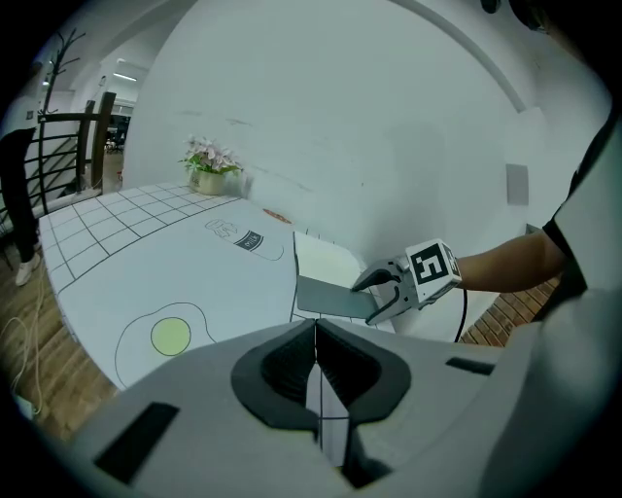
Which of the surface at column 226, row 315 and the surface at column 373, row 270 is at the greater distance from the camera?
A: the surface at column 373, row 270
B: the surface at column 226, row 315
A
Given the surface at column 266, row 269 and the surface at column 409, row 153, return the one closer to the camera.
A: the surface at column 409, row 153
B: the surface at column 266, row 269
B
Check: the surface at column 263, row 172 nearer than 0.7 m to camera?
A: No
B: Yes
B
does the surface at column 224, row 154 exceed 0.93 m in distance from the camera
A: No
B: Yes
A
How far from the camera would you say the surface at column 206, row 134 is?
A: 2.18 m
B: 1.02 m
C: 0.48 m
C
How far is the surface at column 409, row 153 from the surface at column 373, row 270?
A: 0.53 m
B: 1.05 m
A
